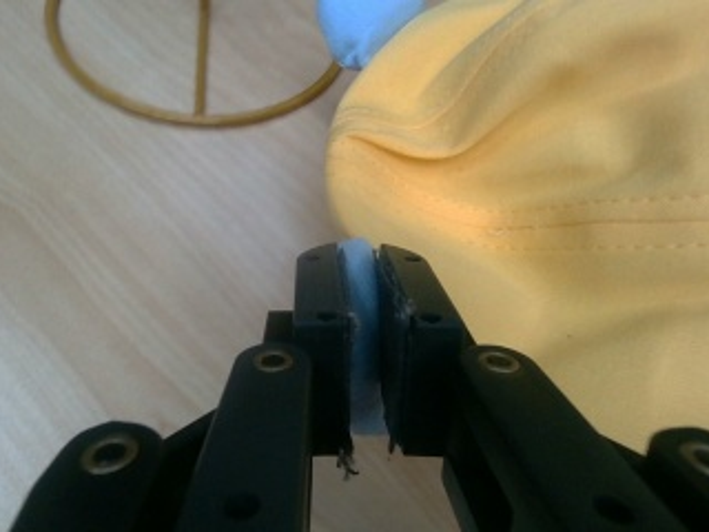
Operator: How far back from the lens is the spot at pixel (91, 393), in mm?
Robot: It's roughly 163 mm from the lens.
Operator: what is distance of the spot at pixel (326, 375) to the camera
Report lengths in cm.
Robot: I'd say 8.0 cm.
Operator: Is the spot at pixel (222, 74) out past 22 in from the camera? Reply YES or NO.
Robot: NO
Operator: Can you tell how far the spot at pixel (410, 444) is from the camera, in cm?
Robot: Somewhere near 8.2 cm.
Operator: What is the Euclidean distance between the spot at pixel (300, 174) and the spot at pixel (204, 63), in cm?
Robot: Around 8.1 cm.
